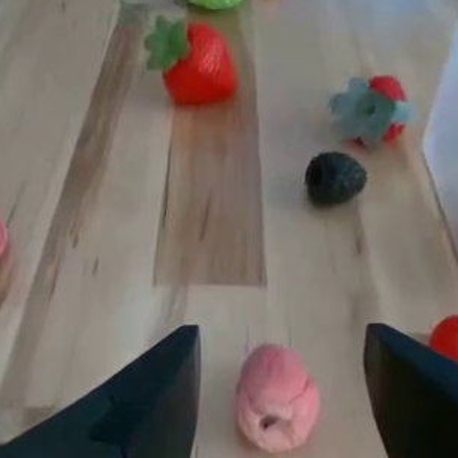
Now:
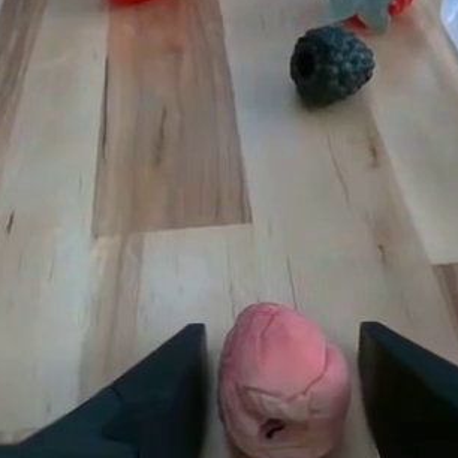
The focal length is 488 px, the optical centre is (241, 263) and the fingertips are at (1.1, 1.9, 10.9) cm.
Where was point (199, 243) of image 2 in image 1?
[228, 297]
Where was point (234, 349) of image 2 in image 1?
[249, 371]
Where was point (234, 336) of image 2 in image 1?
[249, 363]
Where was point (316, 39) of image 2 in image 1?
[326, 161]
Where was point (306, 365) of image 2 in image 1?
[293, 386]
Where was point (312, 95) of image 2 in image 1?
[319, 198]
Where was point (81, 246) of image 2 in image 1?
[144, 290]
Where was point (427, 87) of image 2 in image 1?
[404, 201]
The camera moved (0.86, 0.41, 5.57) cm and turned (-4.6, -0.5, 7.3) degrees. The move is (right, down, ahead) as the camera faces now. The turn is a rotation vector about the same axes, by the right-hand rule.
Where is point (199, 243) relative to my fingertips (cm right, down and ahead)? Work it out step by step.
Match in image 1: (228, 297)
Lens distortion: small
Corrected for the turn = (228, 297) rotated by (4.6, 0.5, -7.3) degrees = (234, 259)
Disparity in x = 234 - 199 = 35 px
Pixels from centre = 234 - 241 = -7 px
Depth = (focal length × move right - pixels from centre × move ahead) / disparity = (488 × 0.86 - (-7) × 5.57) / 35 = (419.68 - (-38.99)) / 35 = 458.67 / 35 = 13.1 cm
Right of the camera = (x - centre x) × depth / focal length = (199 - 241) × 13.1 / 488 = -1.1 cm
Down from the camera = (y - centre y) × depth / focal length = (243 - 263) × 13.1 / 488 = -0.5 cm
From the fingertips = (right, down, depth) - fingertips = (-1.1, -0.5, 13.1) - (1.1, 1.9, 10.9) = (-2.2, -2.4, 2.2) cm
Between the fingers? no
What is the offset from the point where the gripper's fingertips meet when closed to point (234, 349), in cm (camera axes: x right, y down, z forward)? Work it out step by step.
Match in image 1: (249, 371)
Lens distortion: small
Corrected for the turn = (249, 371) rotated by (4.6, 0.5, -7.3) degrees = (264, 329)
Disparity in x = 264 - 234 = 30 px
Pixels from centre = 264 - 241 = 23 px
Depth = (focal length × move right - pixels from centre × move ahead) / disparity = (488 × 0.86 - 23 × 5.57) / 30 = (419.68 - 128.11) / 30 = 291.57 / 30 = 9.7 cm
Right of the camera = (x - centre x) × depth / focal length = (234 - 241) × 9.7 / 488 = -0.1 cm
Down from the camera = (y - centre y) × depth / focal length = (349 - 263) × 9.7 / 488 = 1.7 cm
From the fingertips = (right, down, depth) - fingertips = (-0.1, 1.7, 9.7) - (1.1, 1.9, 10.9) = (-1.2, -0.2, -1.2) cm
Between the fingers? yes
